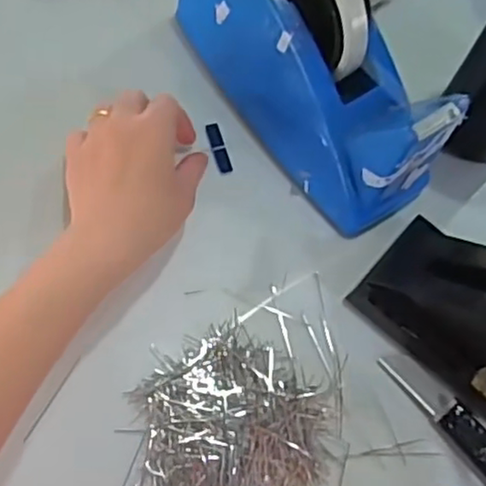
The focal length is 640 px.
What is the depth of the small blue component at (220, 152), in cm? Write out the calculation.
Edge pixels: (209, 123), (227, 174)
Physical span ≈ 3.8 cm
Apparent span = √((227 − 209)² + (174 − 123)²) = 54 px
Depth = focal length × physical span ÷ apparent span = 640 × 3.8 ÷ 54 = 45.0 cm
